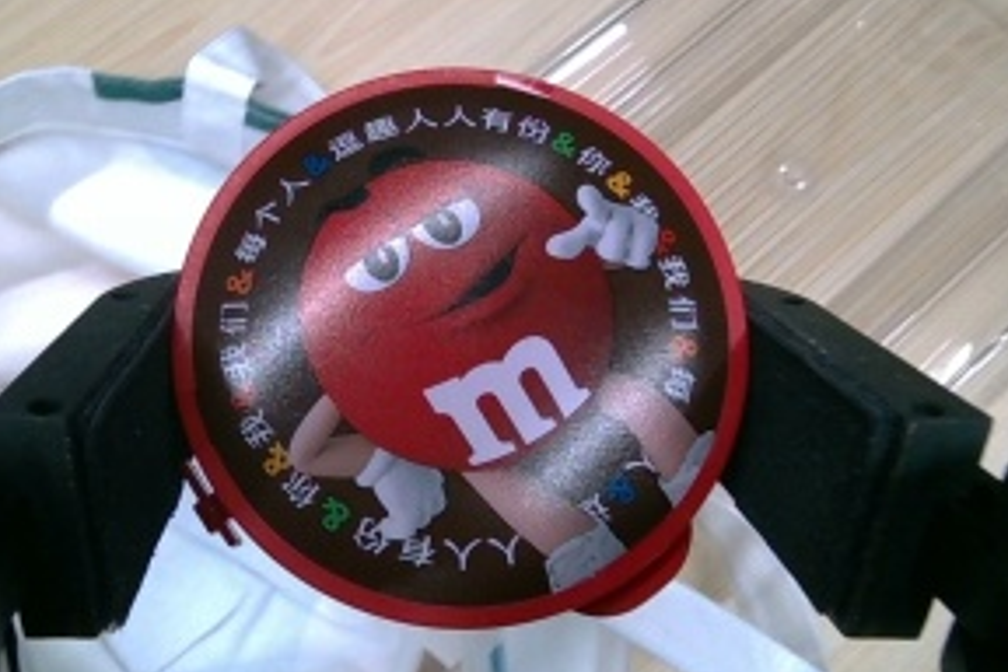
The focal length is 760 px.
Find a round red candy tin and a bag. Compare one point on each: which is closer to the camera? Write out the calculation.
Round red candy tin: at (463, 351), depth ≈ 7.9 cm
Bag: at (26, 201), depth ≈ 29.8 cm
Comparison: 7.9 < 29.8
Closer: round red candy tin
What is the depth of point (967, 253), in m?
0.314
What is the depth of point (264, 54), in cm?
31.4
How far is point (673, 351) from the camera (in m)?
0.080
